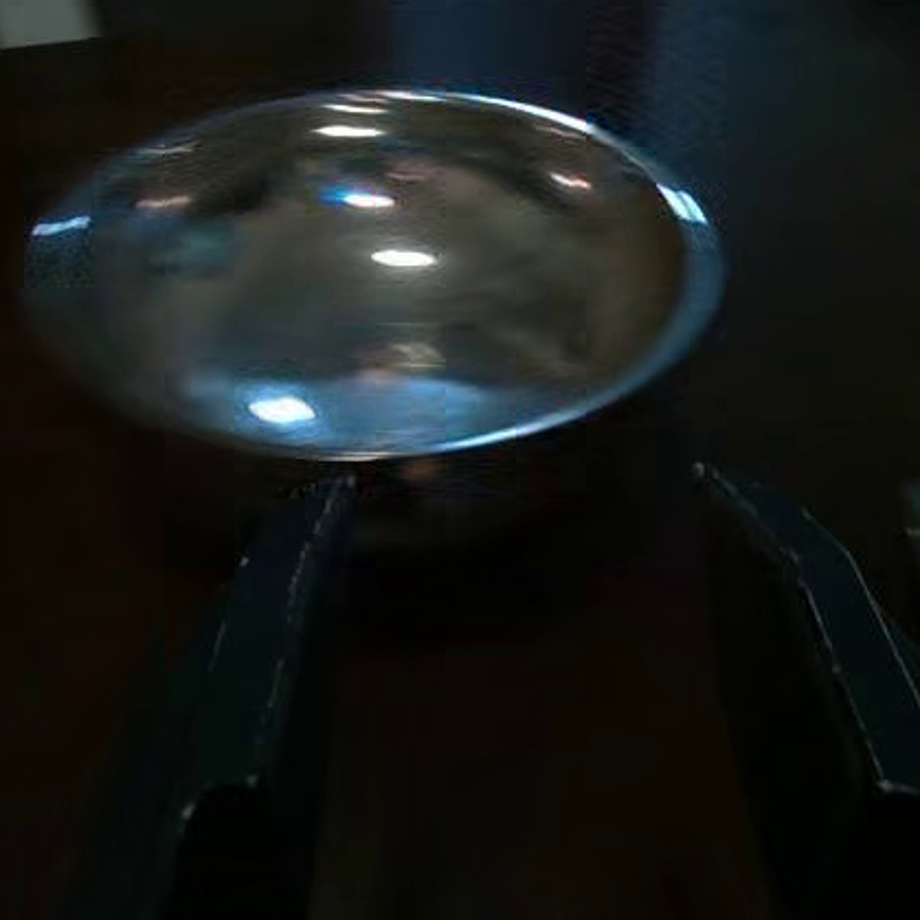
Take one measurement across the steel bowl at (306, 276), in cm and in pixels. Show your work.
Real size ≈ 16.0 cm
Edge pixels: (25, 276), (721, 276)
Apparent size = 721 - 25 = 696 px
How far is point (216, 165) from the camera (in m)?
0.26
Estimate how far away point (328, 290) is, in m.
0.26
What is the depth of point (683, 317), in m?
0.20
